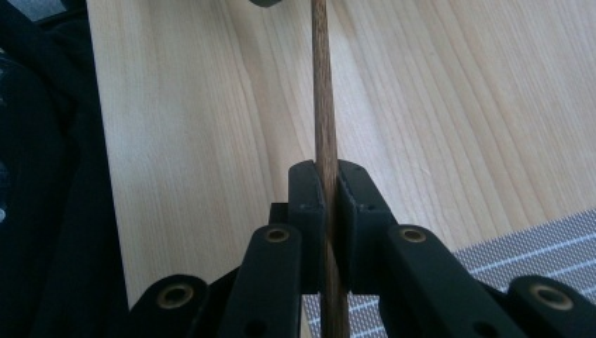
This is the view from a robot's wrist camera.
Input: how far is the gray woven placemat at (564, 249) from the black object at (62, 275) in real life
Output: ~283 mm
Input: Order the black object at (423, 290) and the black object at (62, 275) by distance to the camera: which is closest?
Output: the black object at (423, 290)
